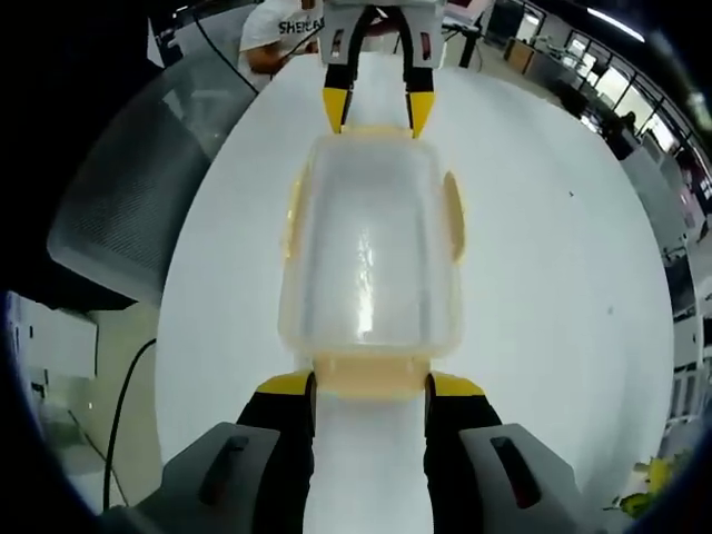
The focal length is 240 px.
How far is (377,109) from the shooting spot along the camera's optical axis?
316 millimetres

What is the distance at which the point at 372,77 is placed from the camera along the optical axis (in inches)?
14.74

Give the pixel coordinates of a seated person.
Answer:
[278,28]

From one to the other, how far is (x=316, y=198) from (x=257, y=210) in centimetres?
7.8

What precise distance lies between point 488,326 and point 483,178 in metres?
0.196

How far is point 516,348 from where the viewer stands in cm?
19.6

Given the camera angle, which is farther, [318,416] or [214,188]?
[214,188]

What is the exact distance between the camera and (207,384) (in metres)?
0.172

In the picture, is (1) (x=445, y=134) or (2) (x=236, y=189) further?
(1) (x=445, y=134)

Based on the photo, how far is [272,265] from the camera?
0.218m

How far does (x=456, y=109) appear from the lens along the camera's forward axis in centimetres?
33.9

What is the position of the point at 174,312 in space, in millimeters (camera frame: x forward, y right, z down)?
(195, -209, 45)

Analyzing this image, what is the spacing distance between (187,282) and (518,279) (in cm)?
36.7

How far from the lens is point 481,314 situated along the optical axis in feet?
0.681

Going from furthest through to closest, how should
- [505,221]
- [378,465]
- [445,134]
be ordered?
1. [445,134]
2. [505,221]
3. [378,465]

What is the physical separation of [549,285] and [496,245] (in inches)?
3.49

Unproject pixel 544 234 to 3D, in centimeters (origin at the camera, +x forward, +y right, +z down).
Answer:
(24.7, 24.2, -4.9)

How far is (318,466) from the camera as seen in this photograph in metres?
0.153
